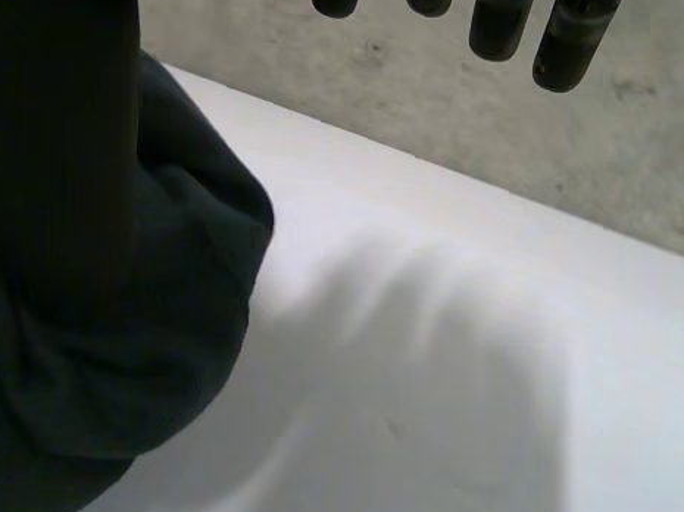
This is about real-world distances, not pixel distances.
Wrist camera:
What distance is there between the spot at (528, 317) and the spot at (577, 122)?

10.3in.

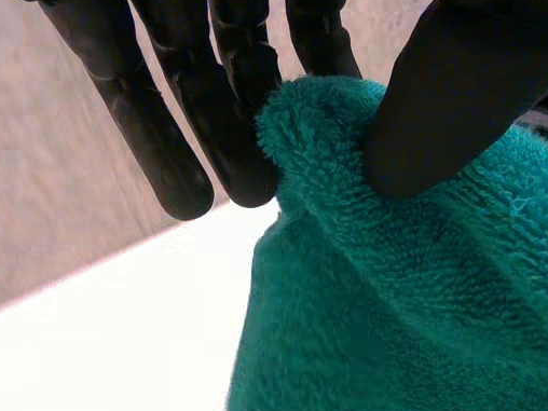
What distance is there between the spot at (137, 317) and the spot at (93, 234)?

9.6in.

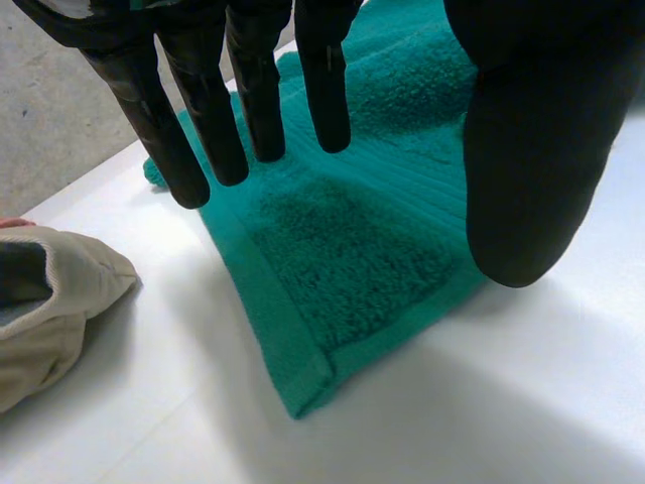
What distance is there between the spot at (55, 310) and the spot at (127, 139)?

21.0in.

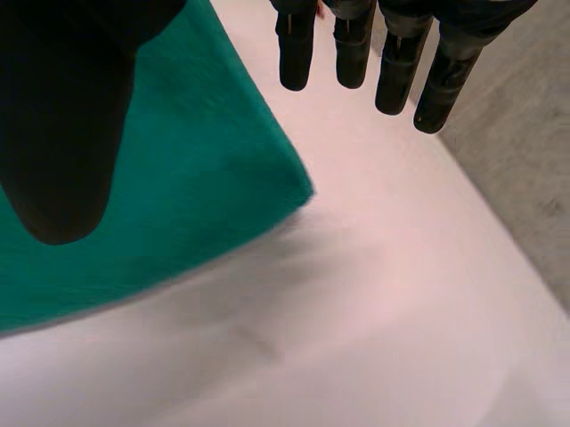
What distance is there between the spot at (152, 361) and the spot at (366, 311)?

6.9in.

